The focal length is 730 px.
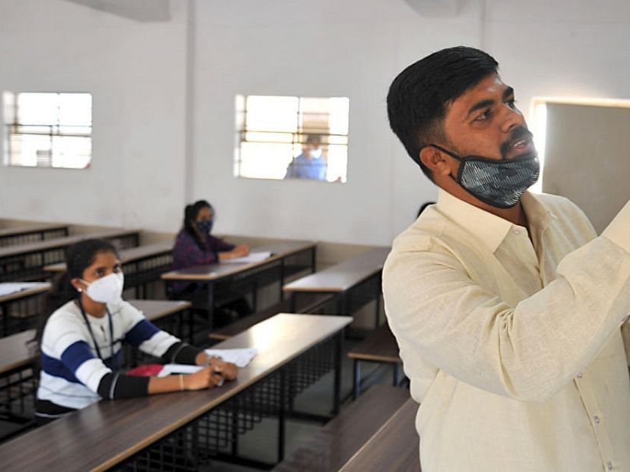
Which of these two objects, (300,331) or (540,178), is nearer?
(540,178)

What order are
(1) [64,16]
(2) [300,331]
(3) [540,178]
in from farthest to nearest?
(1) [64,16] > (2) [300,331] > (3) [540,178]

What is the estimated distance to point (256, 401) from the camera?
3092 mm

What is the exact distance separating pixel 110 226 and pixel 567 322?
6.59m

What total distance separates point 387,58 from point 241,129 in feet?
4.71

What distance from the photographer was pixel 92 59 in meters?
6.77

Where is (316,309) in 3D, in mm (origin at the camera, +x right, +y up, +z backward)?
(9, -403, -4033)

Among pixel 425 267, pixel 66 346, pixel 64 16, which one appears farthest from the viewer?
pixel 64 16

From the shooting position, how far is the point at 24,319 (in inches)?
187

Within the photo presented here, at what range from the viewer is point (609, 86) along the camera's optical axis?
5199 millimetres

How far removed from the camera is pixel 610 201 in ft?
6.87

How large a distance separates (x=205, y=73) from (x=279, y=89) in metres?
0.71

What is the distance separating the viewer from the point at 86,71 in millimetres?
6807

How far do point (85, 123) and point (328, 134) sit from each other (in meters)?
2.39

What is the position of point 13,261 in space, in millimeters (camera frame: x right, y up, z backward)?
(-2301, -199, -5696)

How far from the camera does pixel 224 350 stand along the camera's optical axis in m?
2.78

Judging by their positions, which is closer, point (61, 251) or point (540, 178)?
point (540, 178)

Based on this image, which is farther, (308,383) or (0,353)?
(308,383)

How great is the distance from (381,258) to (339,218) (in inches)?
34.1

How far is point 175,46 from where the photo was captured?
6.40 m

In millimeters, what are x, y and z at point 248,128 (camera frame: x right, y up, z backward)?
(-573, 930, -6387)

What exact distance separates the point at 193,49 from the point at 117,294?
4216 millimetres

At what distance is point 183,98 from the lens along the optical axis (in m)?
6.39
